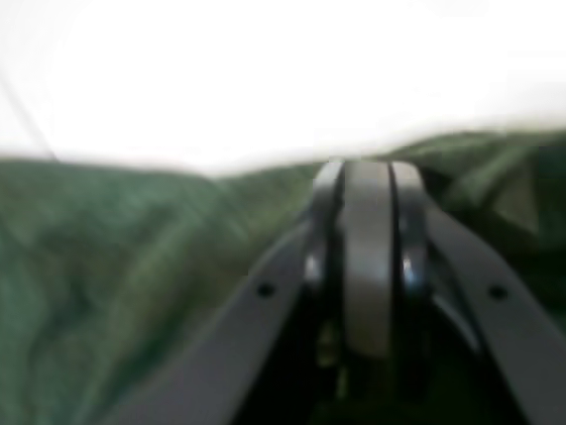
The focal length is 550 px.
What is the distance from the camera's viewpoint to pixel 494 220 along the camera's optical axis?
11.9 centimetres

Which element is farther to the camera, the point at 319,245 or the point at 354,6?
the point at 354,6

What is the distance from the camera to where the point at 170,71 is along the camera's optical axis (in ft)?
0.529

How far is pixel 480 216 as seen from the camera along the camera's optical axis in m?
0.121

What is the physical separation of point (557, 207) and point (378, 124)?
0.049 m

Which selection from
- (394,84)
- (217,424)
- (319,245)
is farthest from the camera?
(394,84)

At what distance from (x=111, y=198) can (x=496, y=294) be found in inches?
4.64

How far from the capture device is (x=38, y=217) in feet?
0.569

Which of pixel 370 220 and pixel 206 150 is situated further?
pixel 206 150

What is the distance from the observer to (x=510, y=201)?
118 millimetres

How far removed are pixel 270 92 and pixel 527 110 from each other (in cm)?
6.6

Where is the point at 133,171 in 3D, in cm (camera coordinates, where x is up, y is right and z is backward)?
(1.1, -4.1, -16.7)

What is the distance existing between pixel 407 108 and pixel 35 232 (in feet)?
0.366

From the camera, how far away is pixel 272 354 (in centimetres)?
7.4

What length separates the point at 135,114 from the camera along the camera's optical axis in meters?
0.167

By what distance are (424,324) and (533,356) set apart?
22 mm

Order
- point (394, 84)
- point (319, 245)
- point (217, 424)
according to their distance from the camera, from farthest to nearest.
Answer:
point (394, 84) → point (319, 245) → point (217, 424)

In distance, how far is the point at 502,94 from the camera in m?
0.128

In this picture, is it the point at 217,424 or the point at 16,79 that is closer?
the point at 217,424

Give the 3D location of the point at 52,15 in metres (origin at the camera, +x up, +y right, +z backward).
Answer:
(0.055, -0.063, -0.172)

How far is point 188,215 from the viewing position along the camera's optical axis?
0.155 meters

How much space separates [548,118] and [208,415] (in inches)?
4.05

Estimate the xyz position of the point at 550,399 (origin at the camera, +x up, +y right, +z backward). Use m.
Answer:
(-0.022, 0.031, -0.059)
